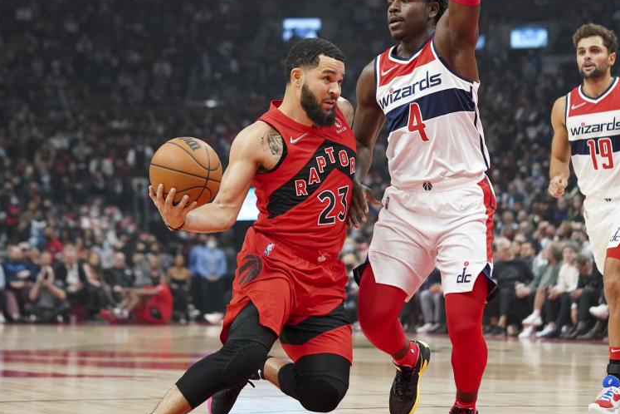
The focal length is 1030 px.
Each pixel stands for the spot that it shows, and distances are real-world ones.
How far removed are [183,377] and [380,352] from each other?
7484 millimetres

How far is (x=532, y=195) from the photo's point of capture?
63.3ft

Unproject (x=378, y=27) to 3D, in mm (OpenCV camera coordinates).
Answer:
(2080, -5426, 31225)

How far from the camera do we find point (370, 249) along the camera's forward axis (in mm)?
4958

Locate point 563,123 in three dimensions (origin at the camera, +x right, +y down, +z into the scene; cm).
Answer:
(166, -55, 675)

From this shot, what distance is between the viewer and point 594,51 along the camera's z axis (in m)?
6.52

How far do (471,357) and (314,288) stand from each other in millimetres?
773

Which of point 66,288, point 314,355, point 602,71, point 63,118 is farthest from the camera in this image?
point 63,118

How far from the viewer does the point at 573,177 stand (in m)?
18.1

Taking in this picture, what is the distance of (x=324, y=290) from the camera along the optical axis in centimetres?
457

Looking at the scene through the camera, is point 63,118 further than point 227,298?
Yes

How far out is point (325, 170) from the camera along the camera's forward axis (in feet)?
15.1

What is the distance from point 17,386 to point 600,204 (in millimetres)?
4073

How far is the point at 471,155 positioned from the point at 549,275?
30.5ft

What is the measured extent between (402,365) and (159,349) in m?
6.80

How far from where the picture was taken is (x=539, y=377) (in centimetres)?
810

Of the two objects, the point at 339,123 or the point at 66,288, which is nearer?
the point at 339,123

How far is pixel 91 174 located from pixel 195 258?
6.64 metres

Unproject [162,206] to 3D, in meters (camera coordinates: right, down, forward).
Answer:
(-0.57, 0.00, 3.99)

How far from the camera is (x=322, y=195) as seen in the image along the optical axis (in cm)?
457

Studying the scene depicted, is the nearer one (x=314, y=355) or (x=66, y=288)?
(x=314, y=355)

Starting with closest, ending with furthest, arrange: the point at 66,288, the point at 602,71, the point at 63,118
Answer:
the point at 602,71, the point at 66,288, the point at 63,118

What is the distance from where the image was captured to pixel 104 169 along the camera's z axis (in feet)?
83.1
